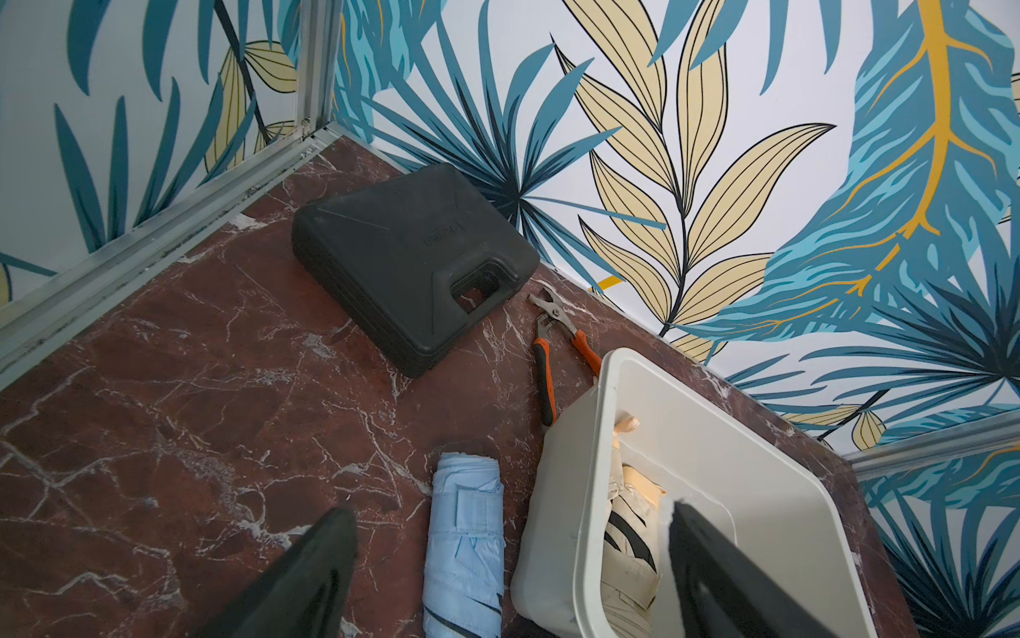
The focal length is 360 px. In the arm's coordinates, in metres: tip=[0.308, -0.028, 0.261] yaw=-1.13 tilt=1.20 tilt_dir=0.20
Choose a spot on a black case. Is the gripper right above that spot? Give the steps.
Black case: pixel (398, 244)
Going straight down, the gripper lands at: (336, 582)
Offset right in the picture ≈ -0.024 m, after correcting for the viewing angle (in raw pixels, the point is right of the landing spot)
Offset up in the picture ≈ 0.267 m
Picture right, in the arm's axes = (cos(yaw), sin(yaw)) = (cos(-1.13), sin(-1.13)) = (0.427, -0.904)
Picture up, in the arm's axes = (-sin(yaw), cos(yaw)) = (0.904, 0.427)
Move = offset right * picture right + offset up * picture up = -0.024 * (0.427, -0.904) + 0.267 * (0.904, 0.427) = (0.231, 0.136) m
Target = tip + move = (0.308, -0.028) + (0.231, 0.136) = (0.539, 0.108) m
Length of the move = sqrt(0.231^2 + 0.136^2) = 0.268 m
Lined up (within 0.02 m)? 0.268 >= 0.02, so no
